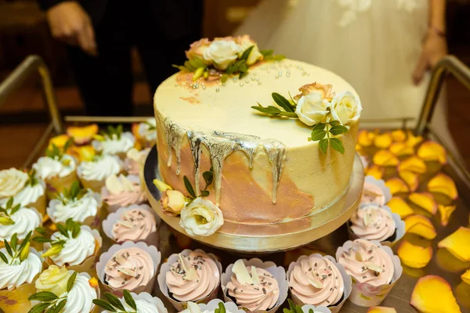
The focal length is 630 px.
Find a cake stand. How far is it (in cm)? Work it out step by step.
Location: (268, 231)
Edges: (153, 209), (345, 221)
Size in the image = sqrt((345 - 153)**2 + (221 - 209)**2) = 192 px
Real size ~ 22.2 cm
Depth = focal length * real size / size in the image = 630 * 22.2 / 192 = 72.8 cm
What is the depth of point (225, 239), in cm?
72.6
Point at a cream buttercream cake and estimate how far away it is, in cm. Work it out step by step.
Location: (257, 139)
Edges: (157, 122), (354, 152)
Size in the image = sqrt((354 - 157)**2 + (152 - 122)**2) = 199 px
Real size ~ 23.0 cm
Depth = focal length * real size / size in the image = 630 * 23.0 / 199 = 72.8 cm
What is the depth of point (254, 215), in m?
0.72
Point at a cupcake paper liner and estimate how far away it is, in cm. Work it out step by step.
Location: (367, 289)
Edges: (366, 306), (379, 242)
Size in the image = sqrt((379 - 366)**2 + (306 - 242)**2) = 65 px
Real size ~ 7.8 cm
Depth = focal length * real size / size in the image = 630 * 7.8 / 65 = 75.6 cm
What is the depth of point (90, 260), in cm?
78.5
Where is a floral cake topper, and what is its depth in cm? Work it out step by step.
Location: (224, 57)
Edges: (173, 65), (283, 55)
Size in the image = sqrt((283 - 173)**2 + (65 - 55)**2) = 110 px
Real size ~ 14.7 cm
Depth = focal length * real size / size in the image = 630 * 14.7 / 110 = 84.2 cm
